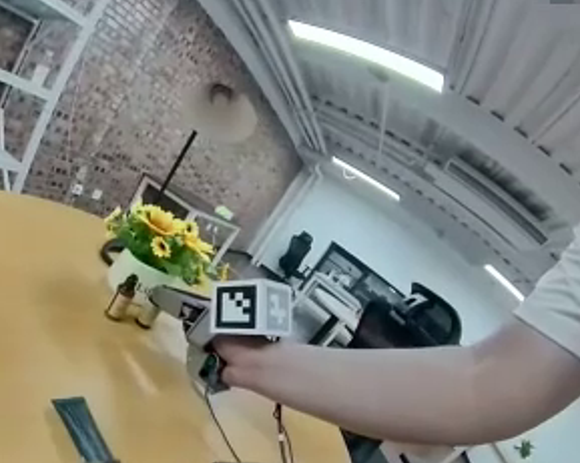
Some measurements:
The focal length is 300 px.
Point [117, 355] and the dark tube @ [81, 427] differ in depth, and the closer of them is the dark tube @ [81, 427].
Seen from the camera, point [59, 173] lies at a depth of 204cm.
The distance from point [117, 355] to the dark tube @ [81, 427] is 15cm.
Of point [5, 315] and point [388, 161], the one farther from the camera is point [388, 161].
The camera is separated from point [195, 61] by 288cm.
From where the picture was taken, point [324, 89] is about 453cm away.
